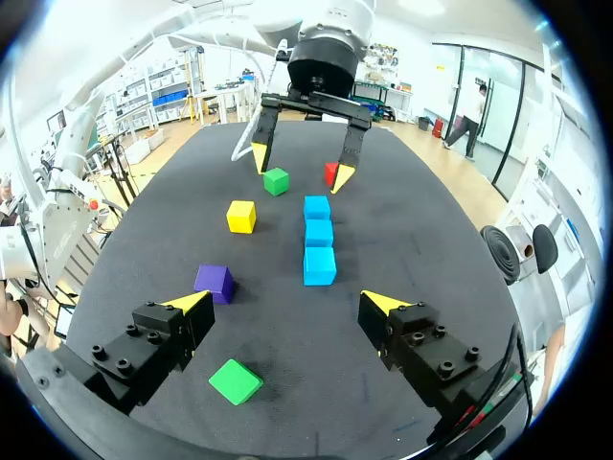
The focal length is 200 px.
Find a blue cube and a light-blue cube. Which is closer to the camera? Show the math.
Blue cube: at (318, 232), depth ≈ 22.8 cm
Light-blue cube: at (318, 265), depth ≈ 19.5 cm
Depths: 19.5 < 22.8
Closer to the camera: light-blue cube
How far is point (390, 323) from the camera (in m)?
0.068
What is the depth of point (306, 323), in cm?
18.0
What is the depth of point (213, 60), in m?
2.857
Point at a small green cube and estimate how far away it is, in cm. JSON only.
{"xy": [237, 383], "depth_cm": 11.1}
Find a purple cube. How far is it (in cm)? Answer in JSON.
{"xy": [214, 278], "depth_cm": 18.0}
